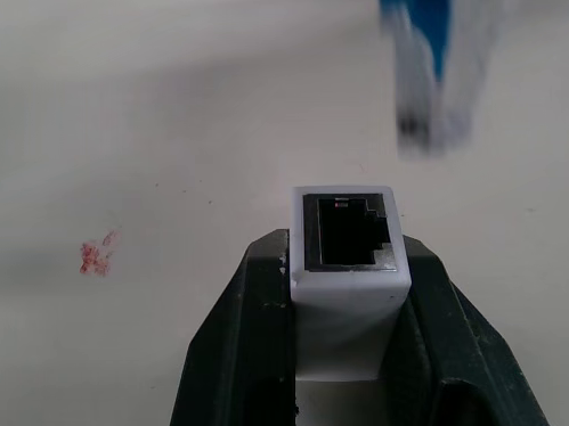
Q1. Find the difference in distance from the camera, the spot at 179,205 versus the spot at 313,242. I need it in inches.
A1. Roughly 2.2in farther from the camera.

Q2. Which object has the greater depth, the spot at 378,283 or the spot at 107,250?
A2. The spot at 107,250 is deeper.

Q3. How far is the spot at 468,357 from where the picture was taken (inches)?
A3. Around 2.4in.

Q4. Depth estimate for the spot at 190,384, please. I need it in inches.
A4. Roughly 2.4in.

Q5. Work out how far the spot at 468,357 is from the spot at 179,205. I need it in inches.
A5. It's about 3.5in.

